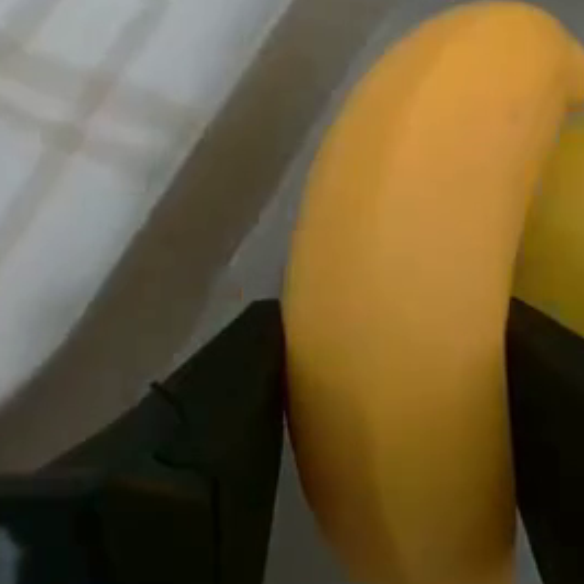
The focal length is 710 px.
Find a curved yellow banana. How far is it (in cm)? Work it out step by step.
Position in the image: (429, 249)
Opposite edges: (286, 276), (508, 310)
Apparent span = √((508 - 286)² + (310 - 276)²) = 225 px
Physical span ≈ 3.0 cm
Depth = focal length × physical span / apparent span = 710 × 3.0 / 225 = 9.5 cm
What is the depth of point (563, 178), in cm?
14.2
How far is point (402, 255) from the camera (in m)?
0.091
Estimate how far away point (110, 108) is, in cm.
15.5
